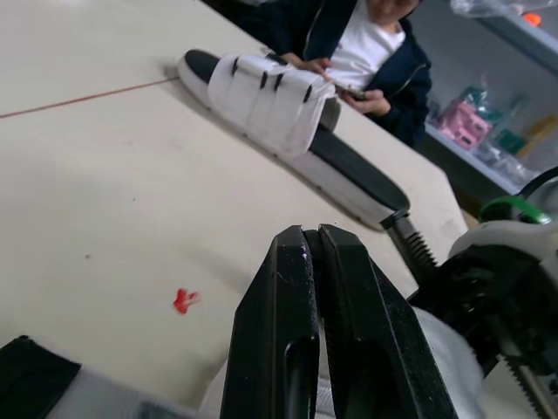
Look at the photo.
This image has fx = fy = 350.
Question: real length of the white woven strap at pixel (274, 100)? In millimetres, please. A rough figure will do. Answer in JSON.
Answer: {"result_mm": 104}

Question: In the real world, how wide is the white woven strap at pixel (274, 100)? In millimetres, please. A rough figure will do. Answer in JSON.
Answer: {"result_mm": 67}

